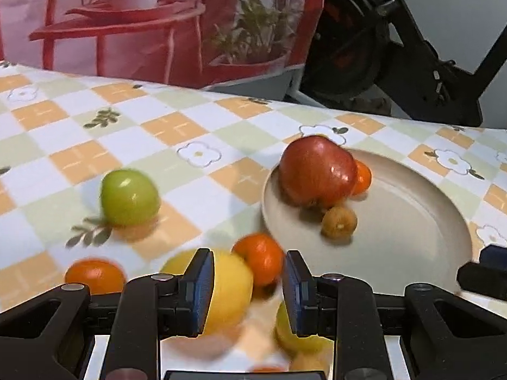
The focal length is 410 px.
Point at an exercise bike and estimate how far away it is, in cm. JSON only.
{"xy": [351, 57], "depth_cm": 140.0}
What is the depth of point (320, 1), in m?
1.280
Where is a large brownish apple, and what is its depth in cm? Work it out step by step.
Position in the image: (315, 172)
Endpoints: (278, 168), (356, 174)
Span in pixels = √((356 - 278)² + (174 - 168)²) = 78 px
Real span ≈ 6.7 cm
Depth = focal length · real span / span in pixels = 410 · 6.7 / 78 = 35.2 cm
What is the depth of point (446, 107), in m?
1.219
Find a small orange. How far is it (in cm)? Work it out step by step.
Position in the image: (261, 253)
Endpoints: (247, 235), (276, 279)
Span in pixels = √((276 - 247)² + (279 - 235)²) = 53 px
Real span ≈ 3.7 cm
Depth = focal length · real span / span in pixels = 410 · 3.7 / 53 = 28.6 cm
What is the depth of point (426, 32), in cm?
141.9
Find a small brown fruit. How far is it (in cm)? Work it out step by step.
Position in the image: (339, 221)
Endpoints: (321, 222), (357, 222)
Span in pixels = 357 - 321 = 36 px
Real span ≈ 3.0 cm
Depth = focal length · real span / span in pixels = 410 · 3.0 / 36 = 34.2 cm
